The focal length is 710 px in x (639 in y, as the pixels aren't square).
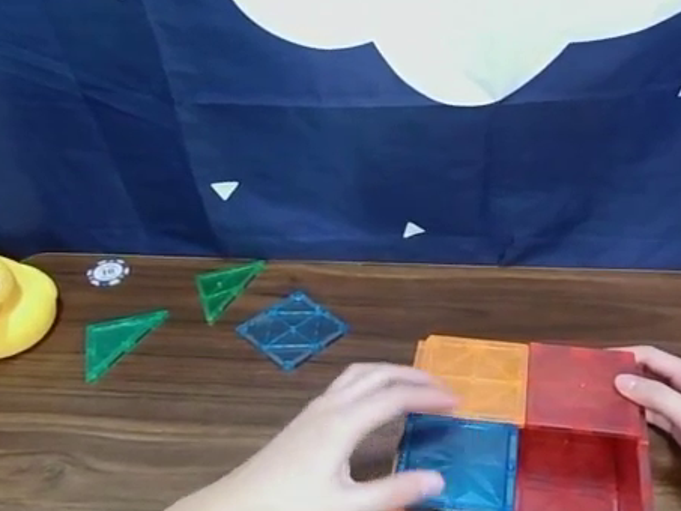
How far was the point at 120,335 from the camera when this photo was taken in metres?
0.661

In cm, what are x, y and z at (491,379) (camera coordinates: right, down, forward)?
(10.7, 9.7, 48.3)

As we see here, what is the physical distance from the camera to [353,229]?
0.684 m

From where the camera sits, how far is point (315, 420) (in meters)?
0.405

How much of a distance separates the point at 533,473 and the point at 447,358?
0.416 ft

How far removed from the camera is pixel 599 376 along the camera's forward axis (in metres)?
0.476

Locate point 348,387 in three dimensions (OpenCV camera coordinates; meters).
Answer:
(0.005, 0.090, 0.431)

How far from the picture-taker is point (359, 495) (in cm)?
38.7

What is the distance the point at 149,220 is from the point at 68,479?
0.932 ft

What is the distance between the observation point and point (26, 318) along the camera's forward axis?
65.3 centimetres

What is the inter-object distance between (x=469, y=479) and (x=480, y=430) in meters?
0.046

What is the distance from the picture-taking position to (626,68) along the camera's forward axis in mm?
527

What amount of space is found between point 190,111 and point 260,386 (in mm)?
256

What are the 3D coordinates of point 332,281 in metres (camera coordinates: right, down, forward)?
(-0.006, 0.030, 0.703)

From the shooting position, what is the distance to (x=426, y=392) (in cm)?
42.7

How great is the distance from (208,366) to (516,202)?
32.2 centimetres

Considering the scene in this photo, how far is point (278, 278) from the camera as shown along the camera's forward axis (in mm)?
705

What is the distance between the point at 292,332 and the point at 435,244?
0.573ft
